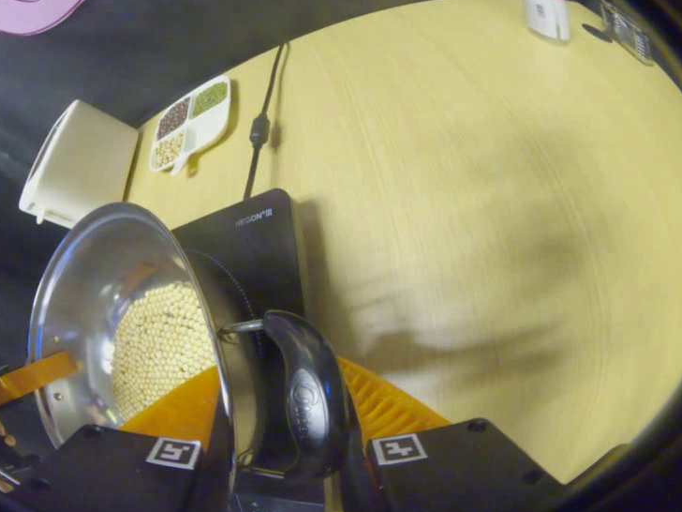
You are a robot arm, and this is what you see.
From the surface at (x=511, y=384) to the surface at (x=200, y=417) it is 0.206 m.
Between the surface at (x=132, y=150) and the surface at (x=489, y=318), the one lying at greater depth is the surface at (x=132, y=150).
In the depth comparison of the surface at (x=200, y=417) and the surface at (x=318, y=320), the closer one is the surface at (x=200, y=417).
The camera is separated from the surface at (x=330, y=112) by 0.280 m.
